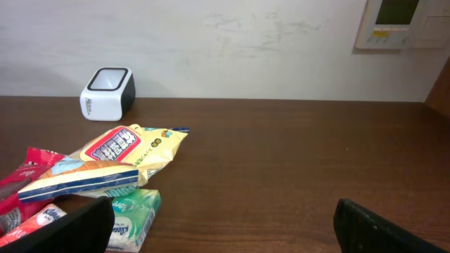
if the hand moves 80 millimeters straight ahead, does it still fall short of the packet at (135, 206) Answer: Yes
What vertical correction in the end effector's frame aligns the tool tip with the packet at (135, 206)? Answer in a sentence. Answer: The gripper's vertical error to the packet at (135, 206), expressed in its own frame, is 128 millimeters down.
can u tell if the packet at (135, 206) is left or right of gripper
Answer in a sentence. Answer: The packet at (135, 206) is positioned to the gripper's left.
